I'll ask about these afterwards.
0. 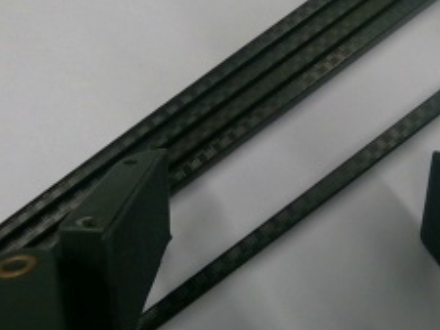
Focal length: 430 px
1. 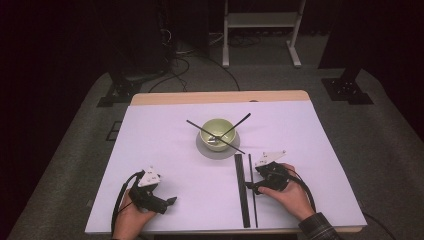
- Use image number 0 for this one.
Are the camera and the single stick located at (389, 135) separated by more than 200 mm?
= no
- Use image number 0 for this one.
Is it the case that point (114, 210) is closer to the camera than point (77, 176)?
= yes
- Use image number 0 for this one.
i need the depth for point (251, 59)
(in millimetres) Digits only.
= 124
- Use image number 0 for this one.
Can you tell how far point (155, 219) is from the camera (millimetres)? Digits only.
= 85
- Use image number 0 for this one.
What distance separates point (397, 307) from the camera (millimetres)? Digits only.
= 100
